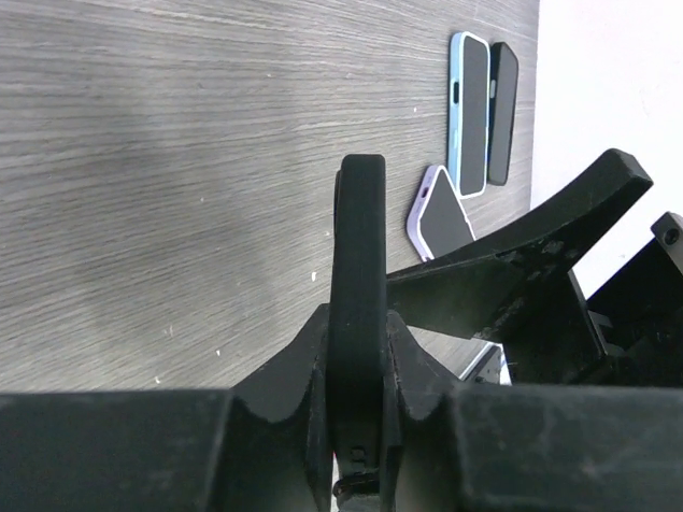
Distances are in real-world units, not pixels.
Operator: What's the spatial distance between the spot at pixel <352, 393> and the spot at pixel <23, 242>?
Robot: 0.139 m.
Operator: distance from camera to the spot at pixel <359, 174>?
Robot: 0.123 m.
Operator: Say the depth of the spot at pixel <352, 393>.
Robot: 0.092 m.
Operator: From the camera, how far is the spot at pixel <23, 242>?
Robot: 0.166 m.
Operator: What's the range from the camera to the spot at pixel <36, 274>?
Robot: 0.170 m.
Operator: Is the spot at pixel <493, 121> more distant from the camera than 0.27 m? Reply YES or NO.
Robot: YES.
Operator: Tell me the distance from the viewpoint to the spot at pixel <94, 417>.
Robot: 0.034 m.
